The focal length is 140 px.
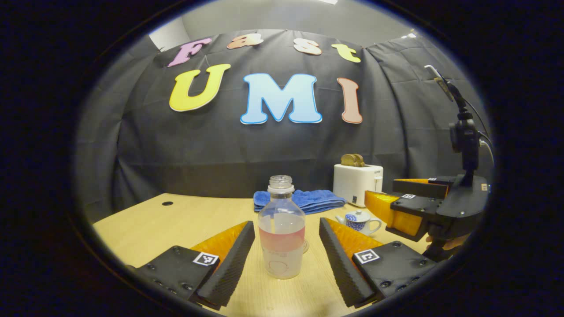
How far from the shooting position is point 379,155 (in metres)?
0.663

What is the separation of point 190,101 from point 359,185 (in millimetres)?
906

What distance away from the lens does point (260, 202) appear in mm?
492

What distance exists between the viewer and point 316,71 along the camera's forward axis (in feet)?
2.012

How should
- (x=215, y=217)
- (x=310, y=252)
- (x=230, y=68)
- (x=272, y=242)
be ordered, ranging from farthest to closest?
(x=230, y=68)
(x=215, y=217)
(x=310, y=252)
(x=272, y=242)

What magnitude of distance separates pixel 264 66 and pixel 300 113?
1.254 ft

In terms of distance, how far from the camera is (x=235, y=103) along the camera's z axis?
23.14 inches

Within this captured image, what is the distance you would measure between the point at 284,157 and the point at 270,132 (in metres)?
0.139

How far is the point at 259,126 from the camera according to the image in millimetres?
601

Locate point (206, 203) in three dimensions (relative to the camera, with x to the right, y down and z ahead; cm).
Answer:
(-33.6, 20.7, 53.8)

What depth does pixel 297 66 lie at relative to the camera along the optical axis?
1.983 feet

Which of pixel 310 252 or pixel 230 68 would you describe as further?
pixel 230 68

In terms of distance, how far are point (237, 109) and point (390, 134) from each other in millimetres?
887

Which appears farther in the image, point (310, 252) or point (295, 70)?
point (295, 70)

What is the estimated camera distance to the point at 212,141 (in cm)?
58.6

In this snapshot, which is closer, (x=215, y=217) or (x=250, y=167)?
(x=215, y=217)

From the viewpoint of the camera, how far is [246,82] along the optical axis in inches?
23.13

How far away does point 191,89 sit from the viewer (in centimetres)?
55.9

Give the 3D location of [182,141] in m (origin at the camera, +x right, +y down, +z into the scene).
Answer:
(-0.501, -0.121, 0.571)

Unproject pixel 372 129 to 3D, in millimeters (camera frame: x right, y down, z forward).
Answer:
(516, -216, 657)

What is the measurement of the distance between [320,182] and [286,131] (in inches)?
12.15

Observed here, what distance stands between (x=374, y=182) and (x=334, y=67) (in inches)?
29.98

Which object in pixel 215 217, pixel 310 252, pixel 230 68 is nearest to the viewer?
pixel 310 252
